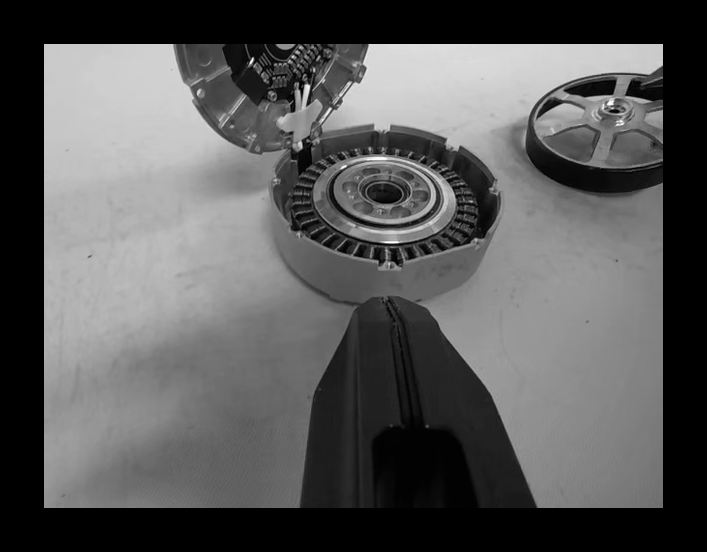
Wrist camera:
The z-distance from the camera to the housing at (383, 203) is sixteen centimetres.
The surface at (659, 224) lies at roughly eighteen centimetres from the camera.
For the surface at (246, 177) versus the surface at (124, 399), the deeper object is the surface at (246, 177).
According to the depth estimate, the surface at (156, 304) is fifteen centimetres from the camera.
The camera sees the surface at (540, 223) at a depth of eighteen centimetres.
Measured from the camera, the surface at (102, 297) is fifteen centimetres away.
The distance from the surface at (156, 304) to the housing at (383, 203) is ten centimetres.
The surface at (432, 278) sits fourteen centimetres from the camera.
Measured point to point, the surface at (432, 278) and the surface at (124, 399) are eleven centimetres apart.
